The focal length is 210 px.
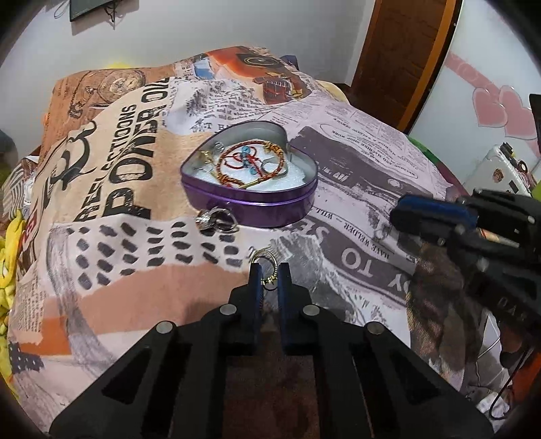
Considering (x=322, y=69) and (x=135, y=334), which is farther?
(x=322, y=69)

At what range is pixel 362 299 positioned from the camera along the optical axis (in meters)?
0.118

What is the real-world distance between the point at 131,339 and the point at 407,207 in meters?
0.167

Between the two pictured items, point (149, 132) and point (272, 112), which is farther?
point (272, 112)

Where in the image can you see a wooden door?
[402, 57]

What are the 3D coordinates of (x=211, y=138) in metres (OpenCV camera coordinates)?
(-0.052, -0.069, 0.165)

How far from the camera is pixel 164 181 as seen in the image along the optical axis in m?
0.156

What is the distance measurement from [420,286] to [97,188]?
0.264 m

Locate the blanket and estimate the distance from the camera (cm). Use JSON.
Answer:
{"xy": [135, 270], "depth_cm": 10.3}

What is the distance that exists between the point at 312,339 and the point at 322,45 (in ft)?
6.651

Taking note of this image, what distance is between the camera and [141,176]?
0.141 meters

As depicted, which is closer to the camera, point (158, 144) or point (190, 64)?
point (158, 144)

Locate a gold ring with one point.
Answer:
(269,267)

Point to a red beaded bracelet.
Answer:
(250,165)

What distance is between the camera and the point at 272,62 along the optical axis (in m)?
0.516

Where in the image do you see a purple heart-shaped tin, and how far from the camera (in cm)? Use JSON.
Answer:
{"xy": [271, 208], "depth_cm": 13.7}

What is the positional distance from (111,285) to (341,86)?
2397mm

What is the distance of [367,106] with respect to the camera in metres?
1.707

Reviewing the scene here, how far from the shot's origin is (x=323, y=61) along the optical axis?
1.463 m

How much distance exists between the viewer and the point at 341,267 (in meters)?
0.133

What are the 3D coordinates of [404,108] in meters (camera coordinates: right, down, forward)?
(1.162, -0.960, 1.356)

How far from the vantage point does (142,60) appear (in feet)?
2.571
